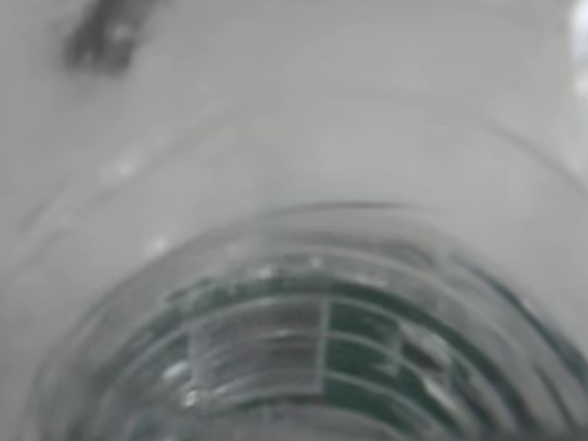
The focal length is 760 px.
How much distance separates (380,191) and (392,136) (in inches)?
1.36

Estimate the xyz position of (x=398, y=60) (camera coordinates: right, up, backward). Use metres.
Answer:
(0.045, 0.068, -0.326)

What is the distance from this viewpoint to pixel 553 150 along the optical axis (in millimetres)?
290

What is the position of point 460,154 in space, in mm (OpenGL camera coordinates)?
(62, 24, -284)

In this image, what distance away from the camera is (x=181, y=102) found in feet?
0.970

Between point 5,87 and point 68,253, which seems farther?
point 5,87

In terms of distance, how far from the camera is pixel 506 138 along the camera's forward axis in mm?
294

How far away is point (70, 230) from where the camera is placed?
240 mm

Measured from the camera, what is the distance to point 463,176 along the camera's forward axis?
275 millimetres

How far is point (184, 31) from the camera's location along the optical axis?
0.329 m

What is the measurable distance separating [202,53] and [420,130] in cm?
9.7

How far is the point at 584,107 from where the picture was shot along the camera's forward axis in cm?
31.1

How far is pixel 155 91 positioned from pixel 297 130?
0.059m

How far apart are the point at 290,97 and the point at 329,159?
0.132 ft

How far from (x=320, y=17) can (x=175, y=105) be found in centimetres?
8.9

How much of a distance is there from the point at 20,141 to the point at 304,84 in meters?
0.112

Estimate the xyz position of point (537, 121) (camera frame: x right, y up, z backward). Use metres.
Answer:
(0.096, 0.039, -0.302)

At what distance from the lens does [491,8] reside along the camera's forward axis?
1.174ft

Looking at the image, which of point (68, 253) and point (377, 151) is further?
point (377, 151)

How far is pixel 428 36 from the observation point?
0.340 meters
